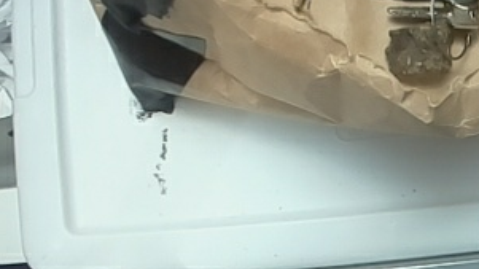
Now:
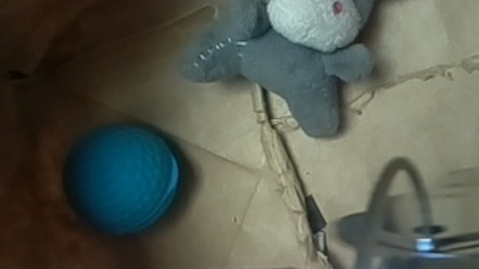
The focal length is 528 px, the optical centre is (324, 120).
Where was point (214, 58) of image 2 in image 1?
out of view
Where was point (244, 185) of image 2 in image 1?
out of view
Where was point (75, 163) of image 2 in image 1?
out of view
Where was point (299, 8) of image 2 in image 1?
out of view
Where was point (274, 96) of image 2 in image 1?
out of view
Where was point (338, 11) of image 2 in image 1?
out of view
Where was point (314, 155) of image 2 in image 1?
out of view
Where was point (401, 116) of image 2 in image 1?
out of view
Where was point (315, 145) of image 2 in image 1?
out of view
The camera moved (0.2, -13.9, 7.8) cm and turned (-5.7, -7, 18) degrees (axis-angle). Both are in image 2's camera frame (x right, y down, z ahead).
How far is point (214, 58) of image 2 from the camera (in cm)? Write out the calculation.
Same point in image 1: out of view, so can't triangulate
Estimated depth ≈ 18.1 cm
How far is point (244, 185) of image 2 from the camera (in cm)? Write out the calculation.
Same point in image 1: out of view, so can't triangulate
Estimated depth ≈ 21.1 cm
